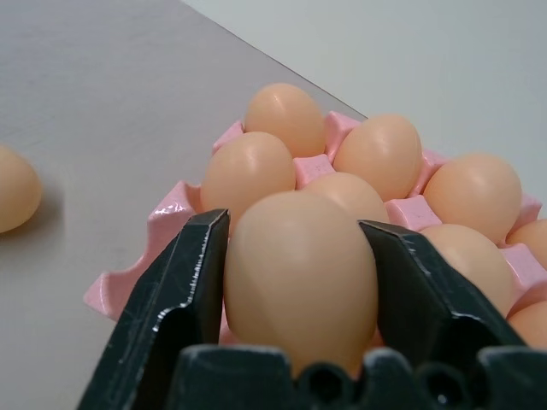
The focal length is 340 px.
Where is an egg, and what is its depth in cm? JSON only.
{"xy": [301, 278], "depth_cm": 7.2}
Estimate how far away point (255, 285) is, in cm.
7.4
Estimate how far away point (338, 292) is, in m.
0.073
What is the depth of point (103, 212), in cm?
16.0
